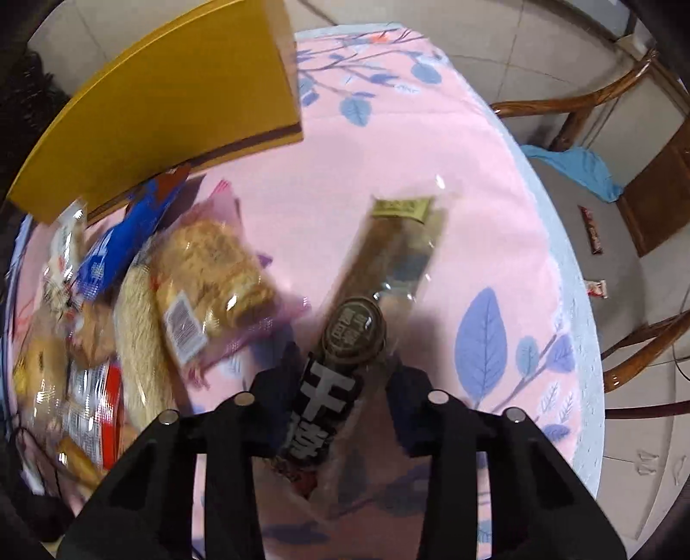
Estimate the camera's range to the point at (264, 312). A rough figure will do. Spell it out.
one hundred twenty-two millimetres
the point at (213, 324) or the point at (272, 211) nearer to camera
the point at (213, 324)
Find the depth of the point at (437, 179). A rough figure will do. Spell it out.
one hundred fifty-seven millimetres
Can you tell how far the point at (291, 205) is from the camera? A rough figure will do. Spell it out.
one hundred sixty-one millimetres
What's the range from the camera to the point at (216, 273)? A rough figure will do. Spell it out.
one hundred nineteen millimetres
